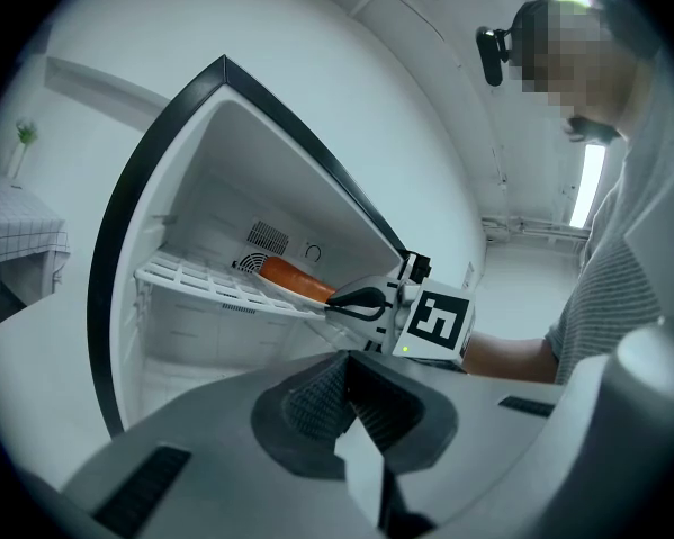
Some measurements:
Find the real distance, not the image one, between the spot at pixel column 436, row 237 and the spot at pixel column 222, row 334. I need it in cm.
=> Approximately 186.7 cm
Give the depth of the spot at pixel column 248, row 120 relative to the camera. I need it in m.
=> Approximately 0.106 m
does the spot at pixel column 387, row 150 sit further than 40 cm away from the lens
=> Yes
